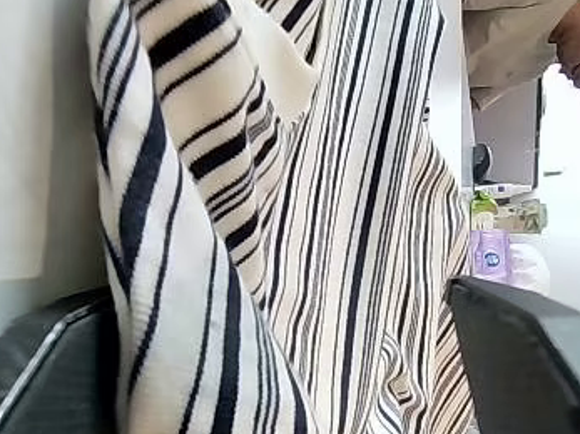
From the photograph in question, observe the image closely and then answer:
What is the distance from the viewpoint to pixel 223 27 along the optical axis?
0.288 feet

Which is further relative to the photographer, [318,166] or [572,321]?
[318,166]

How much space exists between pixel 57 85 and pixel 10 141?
13 millimetres

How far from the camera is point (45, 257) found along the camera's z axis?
0.269 ft

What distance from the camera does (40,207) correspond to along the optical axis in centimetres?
8.2

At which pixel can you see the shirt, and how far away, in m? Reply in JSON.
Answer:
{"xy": [178, 333], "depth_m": 0.076}

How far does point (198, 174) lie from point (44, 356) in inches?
1.65

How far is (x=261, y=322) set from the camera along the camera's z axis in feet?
0.29

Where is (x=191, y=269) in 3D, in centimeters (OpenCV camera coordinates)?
(-1.5, 0.8, 7.8)

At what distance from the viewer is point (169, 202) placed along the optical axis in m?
0.08

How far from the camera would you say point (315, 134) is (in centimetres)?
16.3

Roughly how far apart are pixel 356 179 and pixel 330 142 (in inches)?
0.85

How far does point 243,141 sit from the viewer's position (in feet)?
0.32

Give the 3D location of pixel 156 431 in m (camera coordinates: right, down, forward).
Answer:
(-0.020, 0.032, 0.074)

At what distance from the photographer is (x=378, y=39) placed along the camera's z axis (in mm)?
210

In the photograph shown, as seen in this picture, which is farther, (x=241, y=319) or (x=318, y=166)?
(x=318, y=166)

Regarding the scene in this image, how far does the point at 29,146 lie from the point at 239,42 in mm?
38
